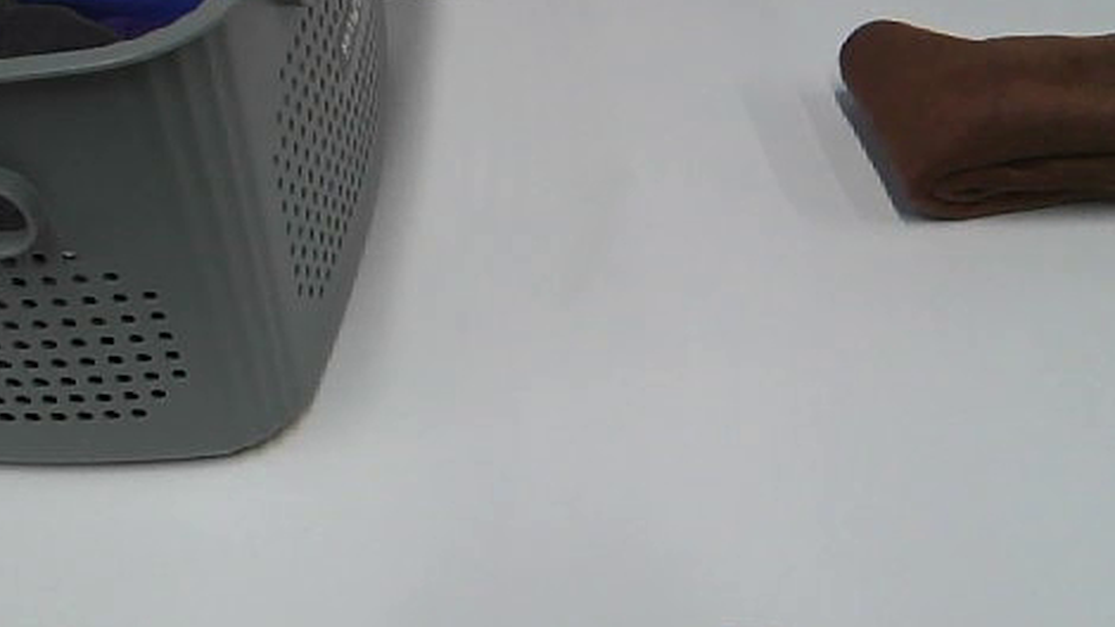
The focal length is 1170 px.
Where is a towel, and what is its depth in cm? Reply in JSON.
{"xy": [1011, 119], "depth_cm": 49.7}
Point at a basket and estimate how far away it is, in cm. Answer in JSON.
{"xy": [65, 250], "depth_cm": 37.5}
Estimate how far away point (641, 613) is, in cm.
40.6
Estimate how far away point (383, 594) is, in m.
0.42
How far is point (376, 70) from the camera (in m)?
0.55
